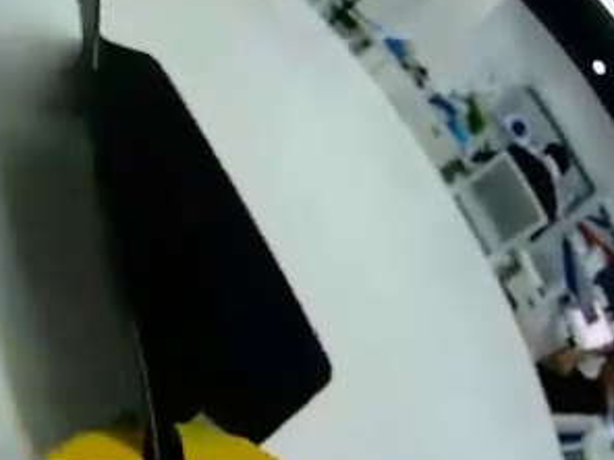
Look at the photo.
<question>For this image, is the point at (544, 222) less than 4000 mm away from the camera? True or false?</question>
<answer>true</answer>
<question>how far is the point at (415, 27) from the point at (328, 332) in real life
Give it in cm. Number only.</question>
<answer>540.3</answer>
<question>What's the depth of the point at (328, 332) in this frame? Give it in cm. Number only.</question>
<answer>27.7</answer>
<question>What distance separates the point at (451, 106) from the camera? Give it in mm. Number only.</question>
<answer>2780</answer>
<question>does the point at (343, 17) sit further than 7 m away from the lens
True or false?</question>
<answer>false</answer>
